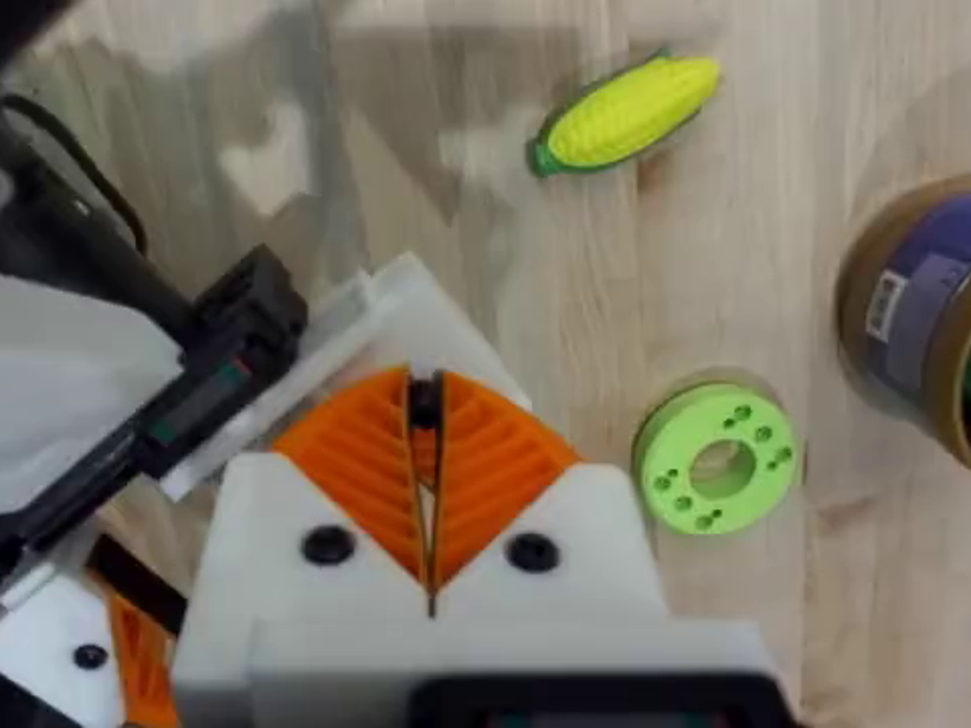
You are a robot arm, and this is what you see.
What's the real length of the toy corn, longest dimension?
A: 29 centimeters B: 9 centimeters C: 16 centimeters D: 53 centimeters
B
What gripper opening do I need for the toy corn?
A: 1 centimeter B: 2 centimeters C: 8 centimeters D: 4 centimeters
D
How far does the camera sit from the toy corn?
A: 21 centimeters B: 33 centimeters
B
